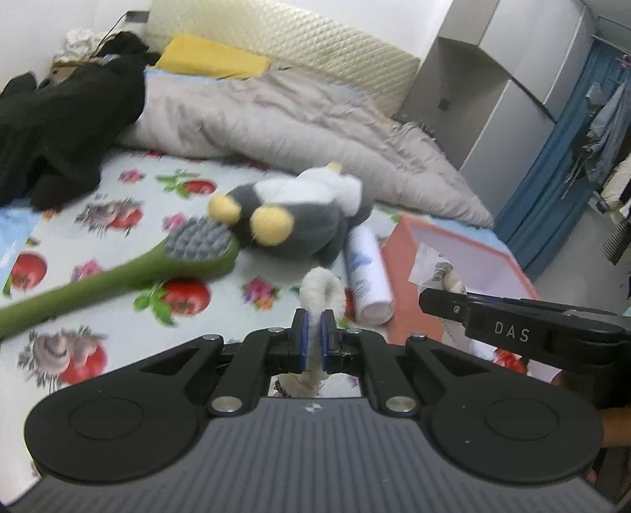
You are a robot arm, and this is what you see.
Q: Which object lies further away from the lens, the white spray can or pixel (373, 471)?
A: white spray can
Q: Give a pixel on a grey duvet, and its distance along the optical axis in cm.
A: (284, 118), 72.1 cm
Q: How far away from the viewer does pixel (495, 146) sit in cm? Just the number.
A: 176.1
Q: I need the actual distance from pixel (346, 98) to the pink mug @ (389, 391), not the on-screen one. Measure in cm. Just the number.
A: Can't see any pink mug.
